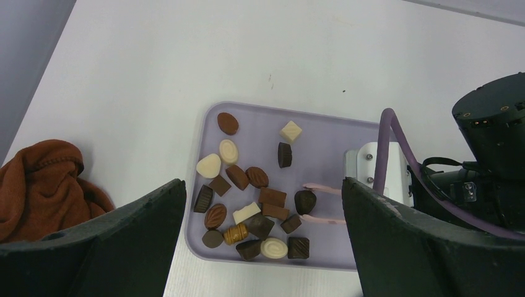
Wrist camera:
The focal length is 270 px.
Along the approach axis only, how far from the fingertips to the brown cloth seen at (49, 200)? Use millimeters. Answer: 59
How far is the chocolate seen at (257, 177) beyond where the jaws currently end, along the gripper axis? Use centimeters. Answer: 12.0
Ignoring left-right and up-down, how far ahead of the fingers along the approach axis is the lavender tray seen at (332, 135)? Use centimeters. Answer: 20.0
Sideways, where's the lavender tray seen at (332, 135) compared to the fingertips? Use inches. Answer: 4.2 to the right
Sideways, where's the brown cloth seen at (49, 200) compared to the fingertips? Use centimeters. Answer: 23.0 to the left
